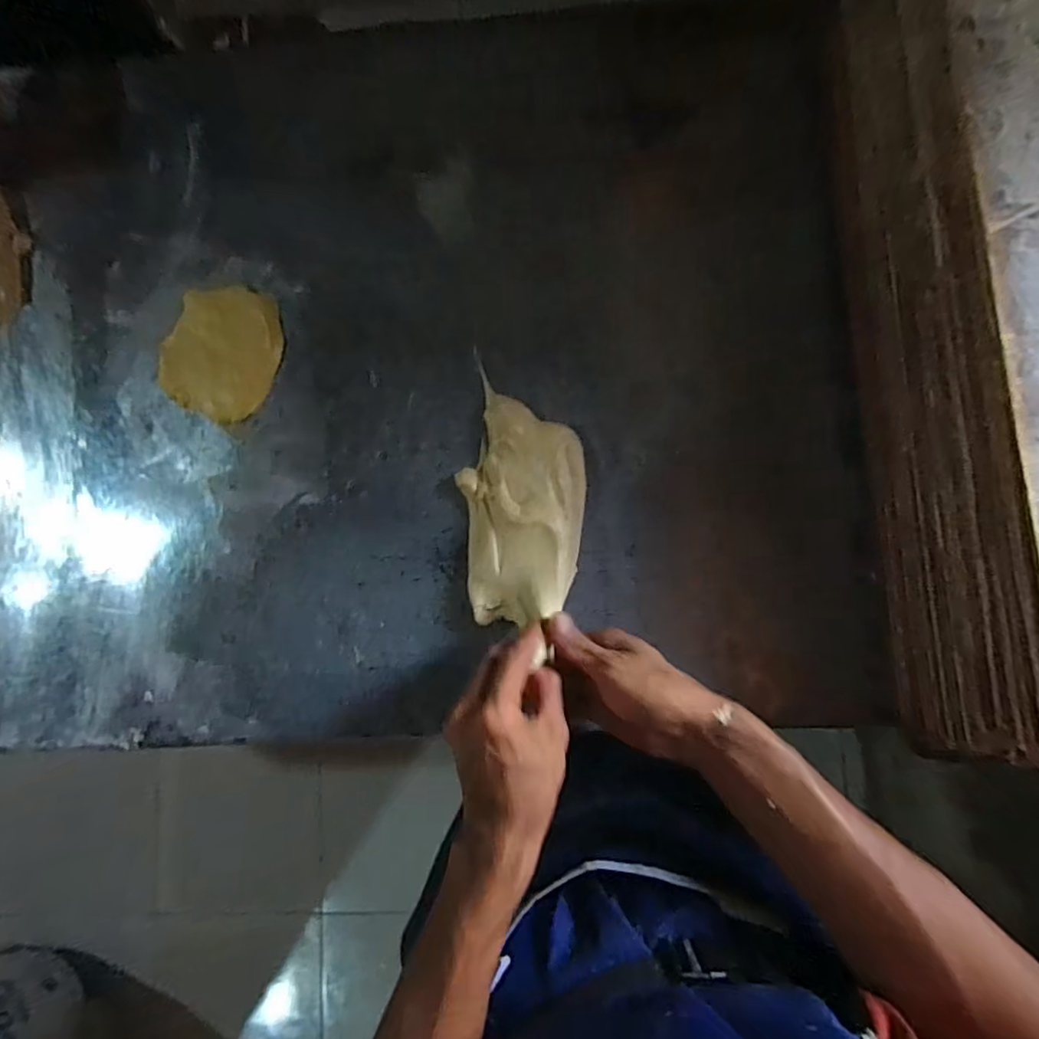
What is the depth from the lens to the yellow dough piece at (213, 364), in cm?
50.5
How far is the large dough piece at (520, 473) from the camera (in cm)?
46.2
